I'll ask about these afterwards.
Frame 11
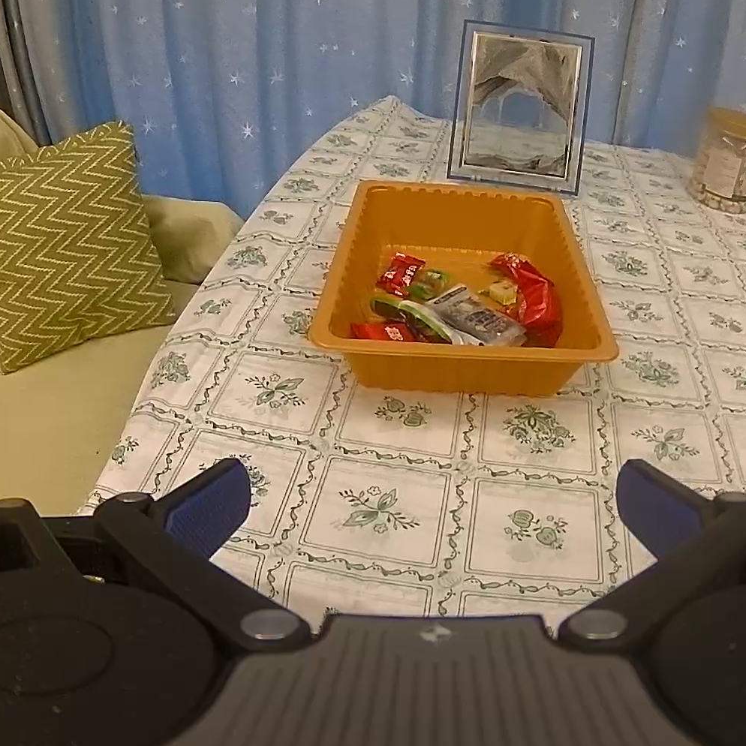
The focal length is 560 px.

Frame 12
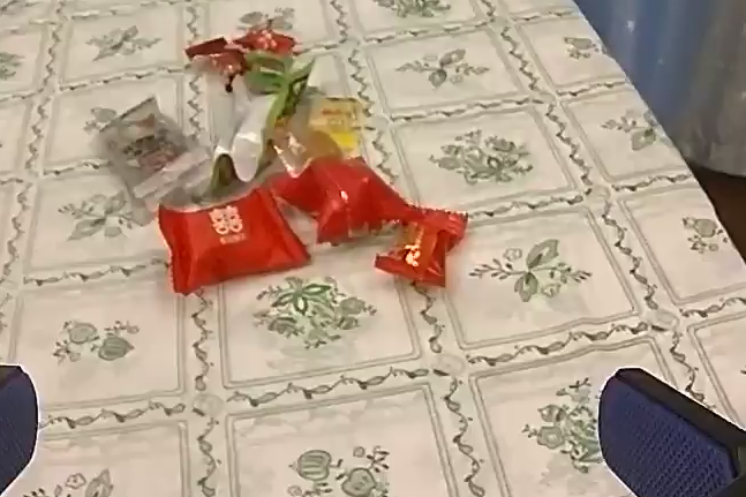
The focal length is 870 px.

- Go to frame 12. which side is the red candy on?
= left
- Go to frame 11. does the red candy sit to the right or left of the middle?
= right
